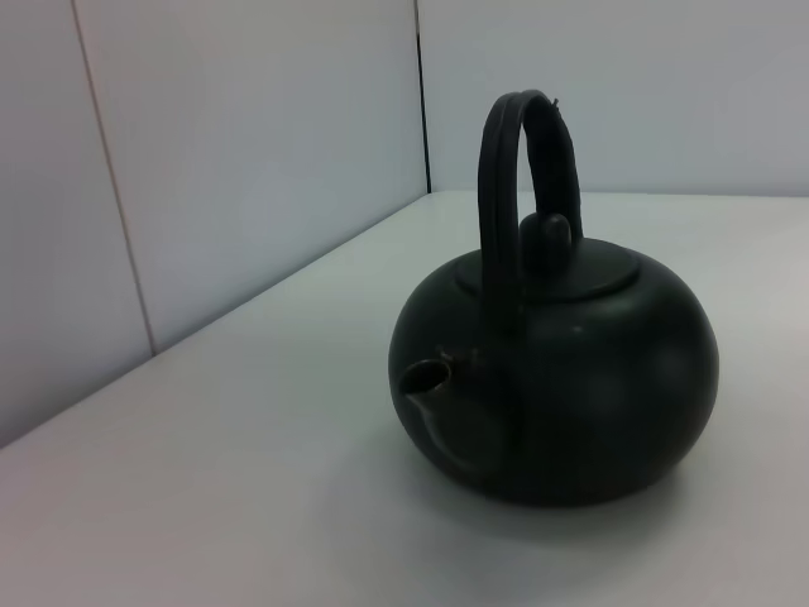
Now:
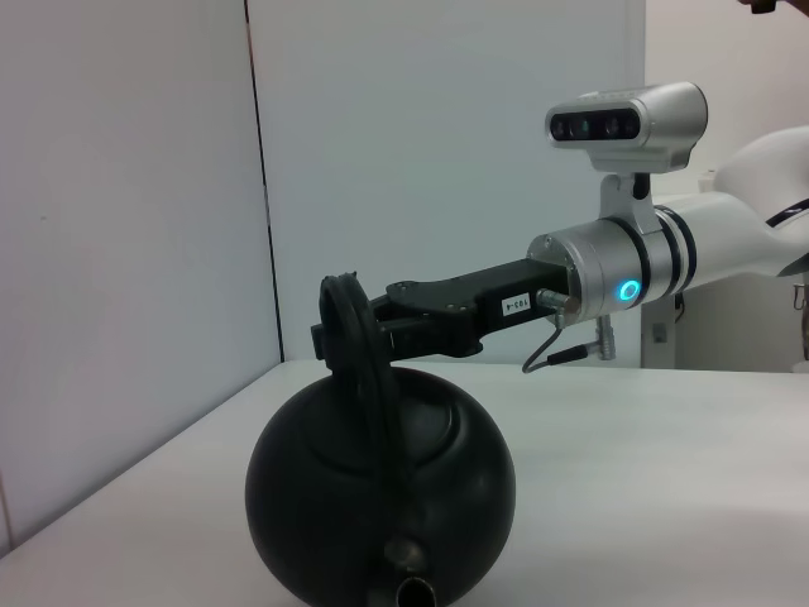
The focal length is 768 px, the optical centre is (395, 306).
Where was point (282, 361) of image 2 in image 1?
[428, 192]
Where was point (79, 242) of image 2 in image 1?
[211, 27]
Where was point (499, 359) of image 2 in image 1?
[682, 189]
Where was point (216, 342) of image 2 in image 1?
[360, 162]
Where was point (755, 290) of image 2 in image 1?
out of view
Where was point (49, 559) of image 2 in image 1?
[191, 367]
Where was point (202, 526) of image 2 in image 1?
[348, 344]
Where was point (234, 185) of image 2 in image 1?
out of view
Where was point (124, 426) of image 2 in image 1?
[265, 242]
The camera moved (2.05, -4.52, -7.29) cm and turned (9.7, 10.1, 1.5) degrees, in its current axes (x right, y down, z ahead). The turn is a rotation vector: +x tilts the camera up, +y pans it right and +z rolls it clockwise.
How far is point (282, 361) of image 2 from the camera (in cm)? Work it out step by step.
Match in image 1: (428, 192)
Lens distortion: small
Corrected for the turn = (428, 192) rotated by (-9.7, -10.1, -1.5) degrees = (291, 324)
Shift in y = 324 - 361 = -37 px
Pixels from centre = 324 - 306 = 18 px
Depth = (focal length · move down - pixels from centre · move ahead) / shift = (768 · (-4.52) - 18 · (-7.29)) / (-37) = (-3471.36 - (-131.22)) / (-37) = -3340.14 / (-37) = 90.3 cm
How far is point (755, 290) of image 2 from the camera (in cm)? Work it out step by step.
Match in image 1: out of view, so can't triangulate
Depth ≈ 189.7 cm
